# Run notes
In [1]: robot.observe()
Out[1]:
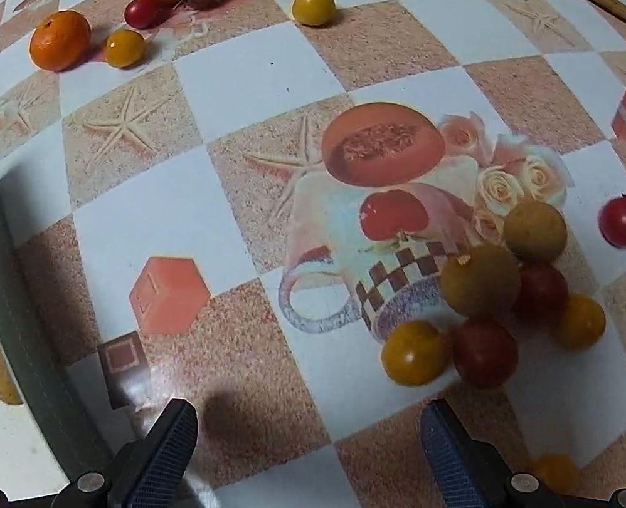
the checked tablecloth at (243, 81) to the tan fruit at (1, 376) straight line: 16 centimetres.
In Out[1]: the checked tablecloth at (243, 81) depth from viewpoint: 17 centimetres.
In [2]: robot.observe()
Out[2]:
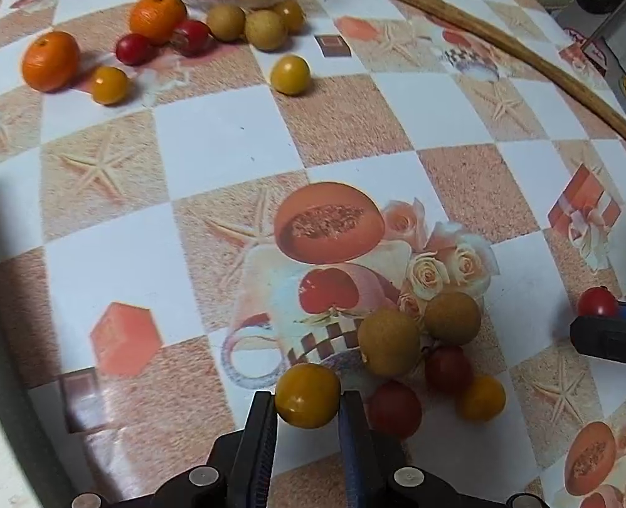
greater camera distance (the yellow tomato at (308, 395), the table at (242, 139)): The table.
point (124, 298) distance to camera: 15 centimetres.
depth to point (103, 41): 21 centimetres.
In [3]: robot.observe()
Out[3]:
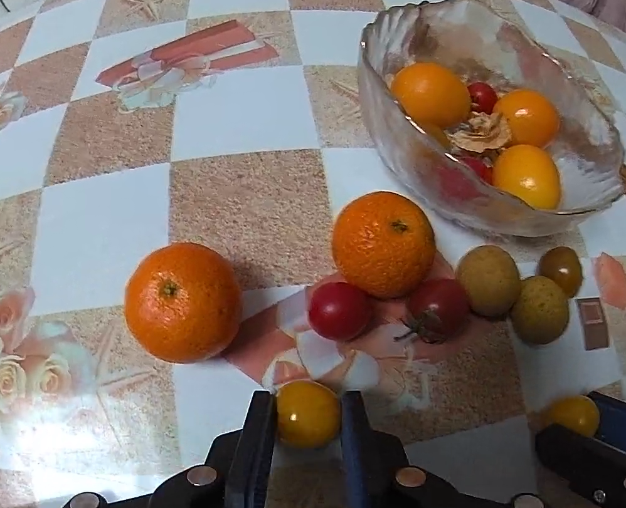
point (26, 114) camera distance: 17 centimetres.
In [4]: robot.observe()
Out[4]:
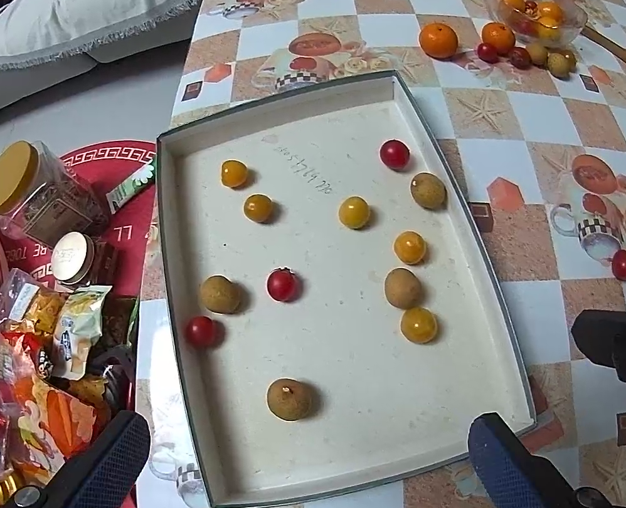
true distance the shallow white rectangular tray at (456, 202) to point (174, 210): 22 centimetres.
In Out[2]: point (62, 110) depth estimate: 18 centimetres.
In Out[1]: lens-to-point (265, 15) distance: 19 centimetres.
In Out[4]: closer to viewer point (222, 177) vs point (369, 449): Point (369, 449).
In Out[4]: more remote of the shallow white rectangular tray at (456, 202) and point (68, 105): Point (68, 105).
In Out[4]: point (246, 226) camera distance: 29 centimetres.
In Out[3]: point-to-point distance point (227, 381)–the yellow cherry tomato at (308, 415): 3 centimetres.
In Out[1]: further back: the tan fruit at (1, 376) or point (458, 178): Point (458, 178).
